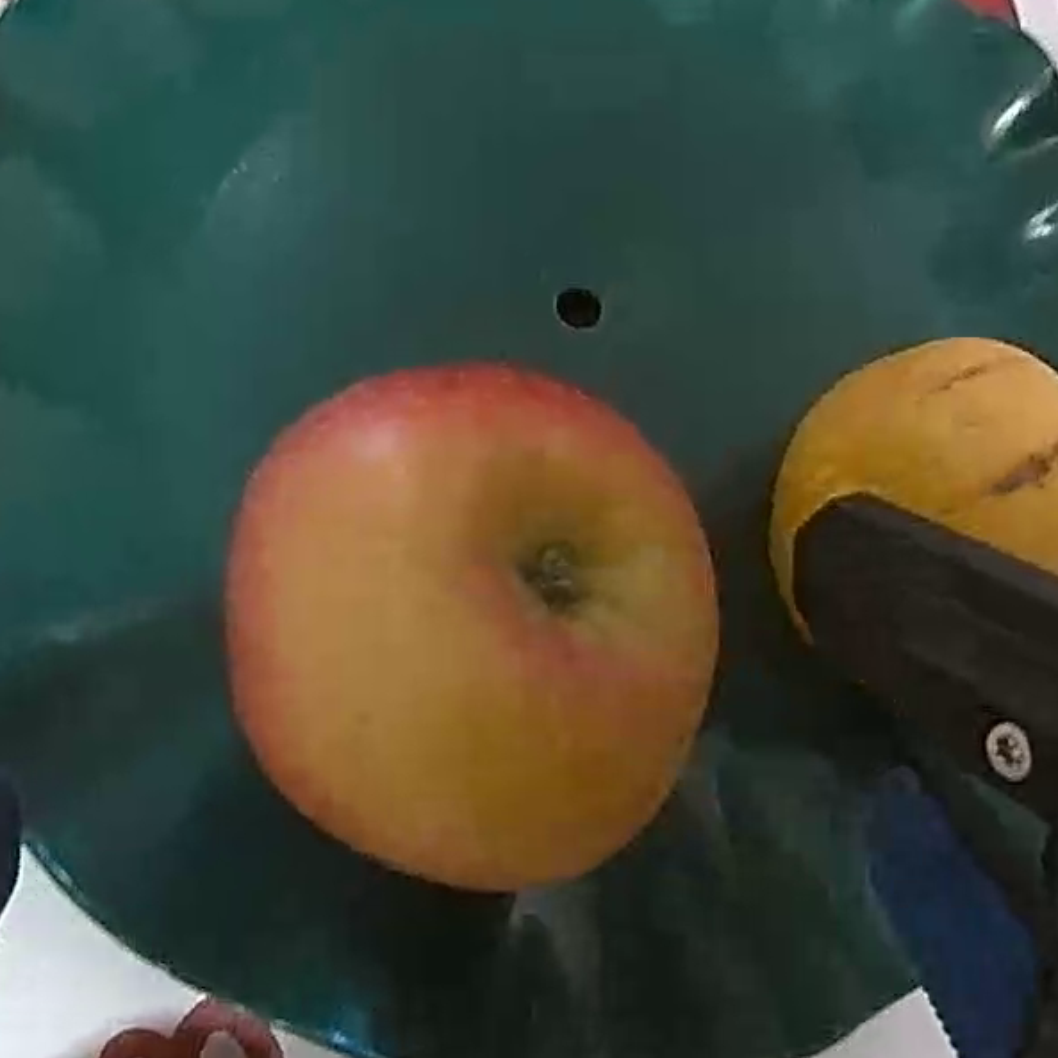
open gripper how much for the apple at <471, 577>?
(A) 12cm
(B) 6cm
B
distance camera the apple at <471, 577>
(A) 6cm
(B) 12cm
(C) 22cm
B
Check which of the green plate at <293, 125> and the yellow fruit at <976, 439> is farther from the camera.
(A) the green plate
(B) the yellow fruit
A
